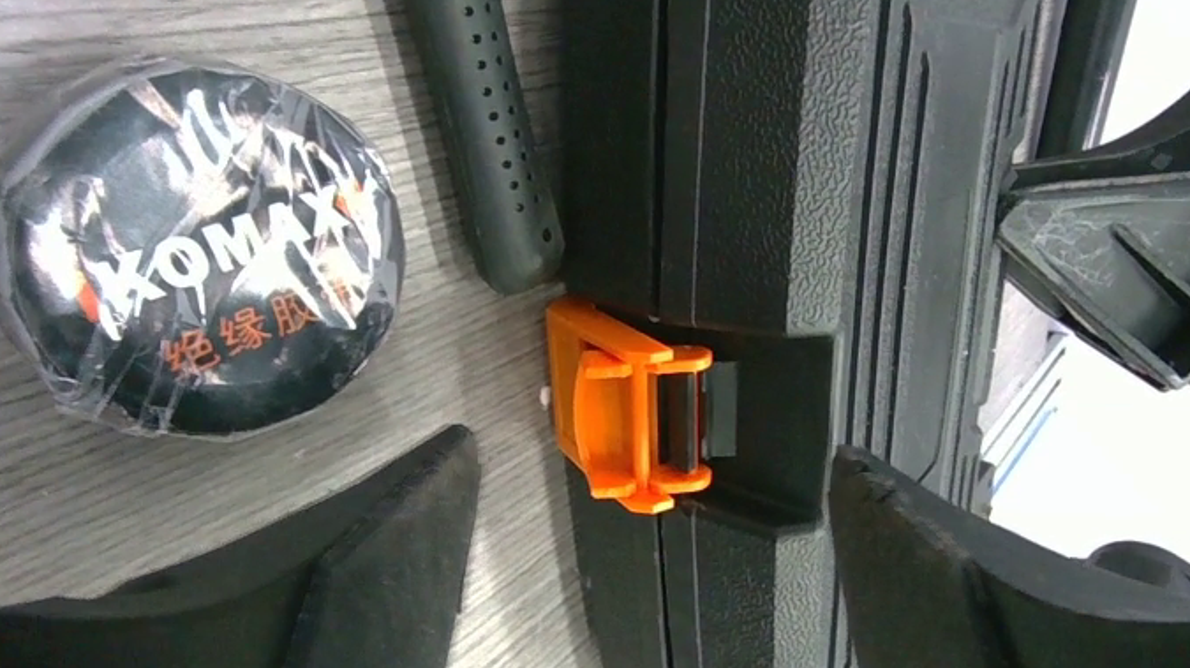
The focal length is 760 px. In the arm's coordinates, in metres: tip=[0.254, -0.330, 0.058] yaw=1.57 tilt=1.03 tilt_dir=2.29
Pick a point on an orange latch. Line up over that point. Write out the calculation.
Orange latch: pixel (609, 362)
Going straight down, the gripper lands at: (497, 408)
Offset right in the image ≈ 0.006 m
Offset up in the image ≈ 0.016 m
Image right, in the arm's axes = (cos(yaw), sin(yaw)) = (cos(1.57), sin(1.57)) = (0.001, 1.000)
Image up, in the arm's axes = (-sin(yaw), cos(yaw)) = (-1.000, 0.001)
Move = offset right × image right + offset up × image up = 0.006 × (0.001, 1.000) + 0.016 × (-1.000, 0.001) = (-0.016, 0.006) m
New position = tip + move = (0.254, -0.330) + (-0.016, 0.006) = (0.238, -0.324) m
Length of the move = √((-0.016)² + 0.006²) = 0.017 m
Already lined up (within 0.02 m)? 0.017 < 0.02, so yes
